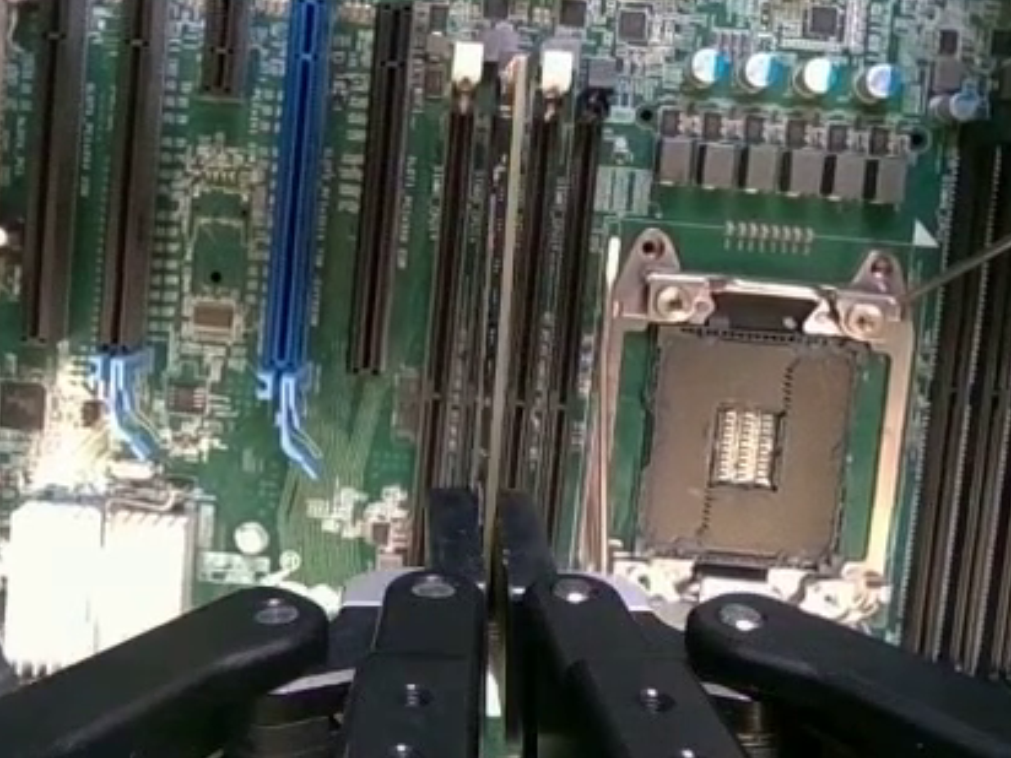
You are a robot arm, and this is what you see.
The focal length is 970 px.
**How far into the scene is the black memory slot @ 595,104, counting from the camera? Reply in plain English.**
About 222 millimetres from the camera.

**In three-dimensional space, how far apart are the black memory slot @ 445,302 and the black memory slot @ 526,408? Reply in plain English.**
I'd say 32 millimetres.

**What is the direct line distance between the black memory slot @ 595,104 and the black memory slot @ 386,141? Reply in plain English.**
Straight line: 50 millimetres.

